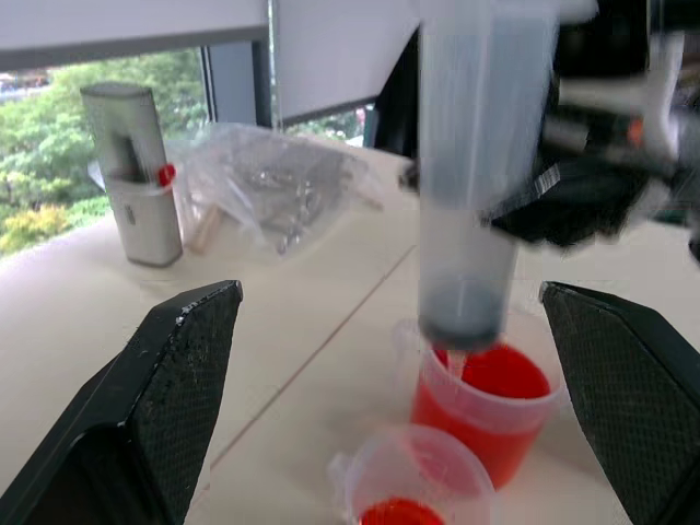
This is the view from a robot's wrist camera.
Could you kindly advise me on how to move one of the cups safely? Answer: Grip it gently around the sides and keep it upright so that nothing spills.
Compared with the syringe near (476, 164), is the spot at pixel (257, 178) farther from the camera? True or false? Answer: True.
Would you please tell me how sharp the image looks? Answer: Somewhat blurry
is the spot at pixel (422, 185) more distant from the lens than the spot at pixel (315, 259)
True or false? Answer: False.
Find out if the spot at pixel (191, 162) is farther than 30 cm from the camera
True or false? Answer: True.
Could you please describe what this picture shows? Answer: A robot gripper's black fingers frame a pale tabletop where a large translucent syringe is held over one of two clear cups containing red liquid, with a grey cylindrical object and a clear plastic bag near a window behind.
